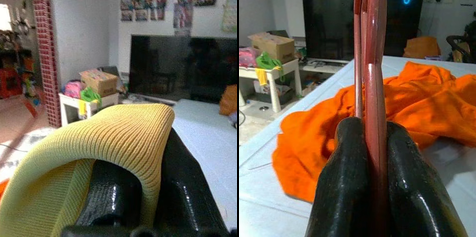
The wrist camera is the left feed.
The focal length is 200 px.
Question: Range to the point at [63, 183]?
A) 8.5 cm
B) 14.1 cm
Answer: A

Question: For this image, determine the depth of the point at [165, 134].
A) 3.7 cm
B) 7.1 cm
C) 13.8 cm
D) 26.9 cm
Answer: B

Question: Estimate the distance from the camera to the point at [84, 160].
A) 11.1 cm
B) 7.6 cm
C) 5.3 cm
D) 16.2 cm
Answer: B

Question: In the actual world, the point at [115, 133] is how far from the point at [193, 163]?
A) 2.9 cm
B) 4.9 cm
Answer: A

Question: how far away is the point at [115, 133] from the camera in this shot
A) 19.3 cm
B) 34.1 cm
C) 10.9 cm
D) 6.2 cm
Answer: D

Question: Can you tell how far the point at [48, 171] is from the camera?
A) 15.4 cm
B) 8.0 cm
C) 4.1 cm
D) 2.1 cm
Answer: B

